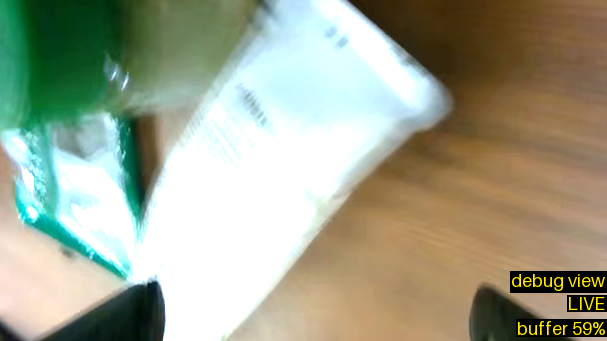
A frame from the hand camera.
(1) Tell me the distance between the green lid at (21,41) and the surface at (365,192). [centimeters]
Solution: About 11.2 centimetres
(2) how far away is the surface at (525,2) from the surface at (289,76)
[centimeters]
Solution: About 6.8 centimetres
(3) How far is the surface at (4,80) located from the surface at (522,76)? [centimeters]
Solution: About 13.4 centimetres
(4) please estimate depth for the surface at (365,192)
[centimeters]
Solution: About 14.4 centimetres
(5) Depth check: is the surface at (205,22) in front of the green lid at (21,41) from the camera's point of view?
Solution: Nope
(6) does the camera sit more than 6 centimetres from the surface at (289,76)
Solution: Yep
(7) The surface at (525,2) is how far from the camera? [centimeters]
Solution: About 10.1 centimetres
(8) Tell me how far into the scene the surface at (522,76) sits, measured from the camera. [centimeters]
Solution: About 10.6 centimetres
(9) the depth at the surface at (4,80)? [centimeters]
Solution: About 8.7 centimetres
